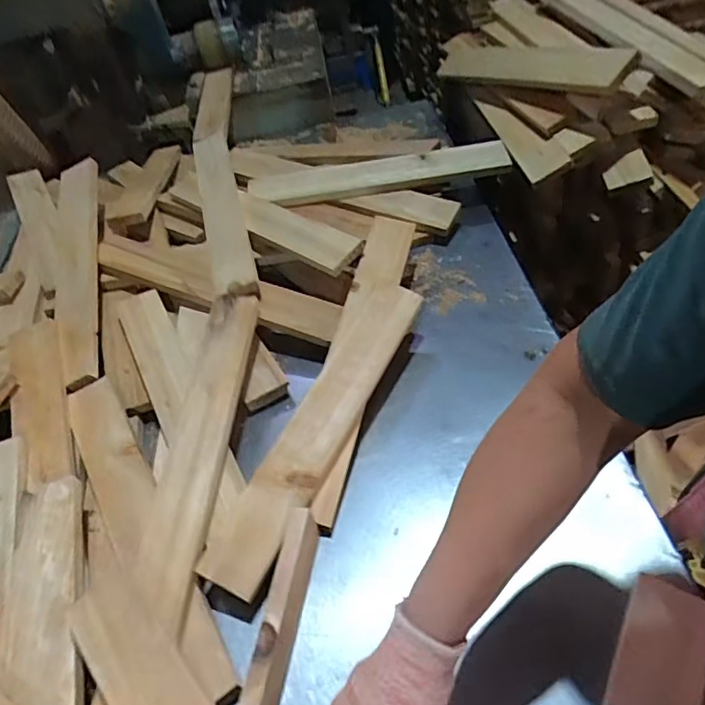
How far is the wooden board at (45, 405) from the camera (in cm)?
78.2
